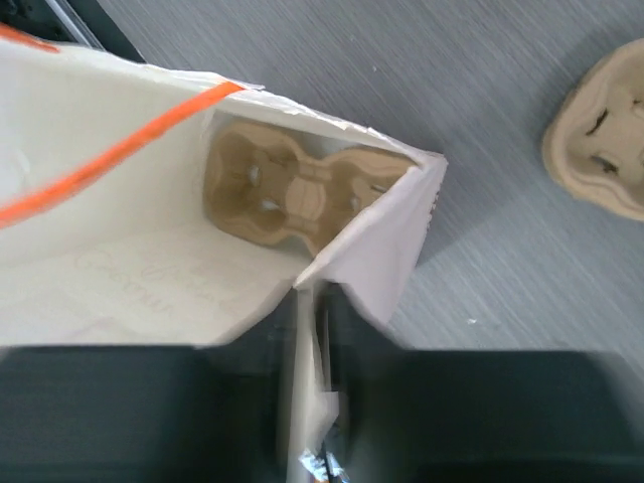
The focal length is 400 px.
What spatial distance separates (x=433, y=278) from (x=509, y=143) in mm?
138

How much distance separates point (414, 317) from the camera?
39.3cm

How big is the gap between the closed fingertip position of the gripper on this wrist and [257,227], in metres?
0.23

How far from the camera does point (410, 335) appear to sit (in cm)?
39.8

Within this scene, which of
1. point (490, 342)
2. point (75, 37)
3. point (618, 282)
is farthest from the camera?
point (75, 37)

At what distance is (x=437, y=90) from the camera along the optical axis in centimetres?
34.1

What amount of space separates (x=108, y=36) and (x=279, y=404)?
492mm

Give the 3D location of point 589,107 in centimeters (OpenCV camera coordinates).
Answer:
(17.8, -9.0, 26.1)

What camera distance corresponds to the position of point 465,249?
1.192 ft

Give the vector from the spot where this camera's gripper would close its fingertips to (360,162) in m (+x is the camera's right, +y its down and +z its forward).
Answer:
(0.034, -0.083, 0.178)

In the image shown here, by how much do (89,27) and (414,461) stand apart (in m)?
0.55

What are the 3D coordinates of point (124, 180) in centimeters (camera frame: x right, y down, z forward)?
(-14.9, -4.5, 29.4)

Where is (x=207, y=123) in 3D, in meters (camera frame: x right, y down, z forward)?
(-0.111, -0.113, 0.378)

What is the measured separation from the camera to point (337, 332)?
0.308 ft

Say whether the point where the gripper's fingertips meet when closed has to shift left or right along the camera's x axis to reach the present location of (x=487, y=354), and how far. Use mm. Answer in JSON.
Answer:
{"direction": "right", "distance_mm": 17}

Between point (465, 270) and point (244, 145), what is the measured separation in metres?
0.24

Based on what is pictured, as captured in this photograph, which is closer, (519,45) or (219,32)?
(519,45)

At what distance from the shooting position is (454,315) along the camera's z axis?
0.38 metres

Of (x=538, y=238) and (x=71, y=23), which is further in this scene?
(x=71, y=23)

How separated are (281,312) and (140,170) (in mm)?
254

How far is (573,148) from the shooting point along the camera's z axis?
0.29 meters

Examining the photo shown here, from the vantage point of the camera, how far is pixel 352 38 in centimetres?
35.3

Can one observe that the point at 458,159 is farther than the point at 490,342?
No

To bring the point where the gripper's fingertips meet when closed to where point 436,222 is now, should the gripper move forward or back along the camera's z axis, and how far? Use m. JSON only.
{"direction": "forward", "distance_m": 0.217}

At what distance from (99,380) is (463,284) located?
37.1cm

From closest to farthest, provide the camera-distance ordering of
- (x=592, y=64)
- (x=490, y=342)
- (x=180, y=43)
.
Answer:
(x=592, y=64) → (x=490, y=342) → (x=180, y=43)

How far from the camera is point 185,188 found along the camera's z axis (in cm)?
35.9
